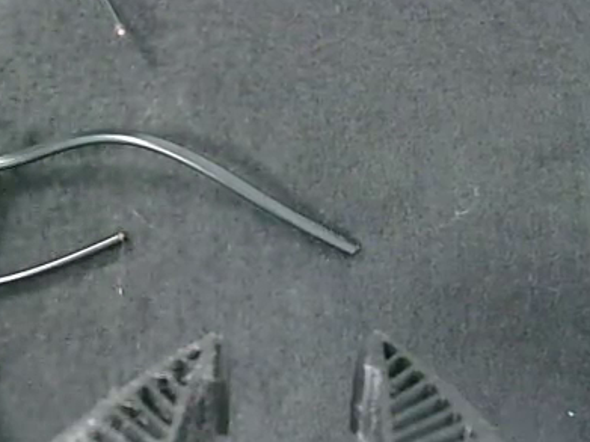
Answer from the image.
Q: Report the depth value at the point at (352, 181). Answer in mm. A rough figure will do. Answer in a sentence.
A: The camera is 208 mm from the point at (352, 181).
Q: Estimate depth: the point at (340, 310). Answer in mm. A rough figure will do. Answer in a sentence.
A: I'd say 199 mm.
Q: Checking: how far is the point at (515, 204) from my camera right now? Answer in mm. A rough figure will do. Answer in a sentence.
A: It's 202 mm away.
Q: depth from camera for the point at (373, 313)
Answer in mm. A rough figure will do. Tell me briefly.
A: Estimated at 198 mm.
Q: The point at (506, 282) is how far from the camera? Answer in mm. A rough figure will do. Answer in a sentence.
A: That's 196 mm.
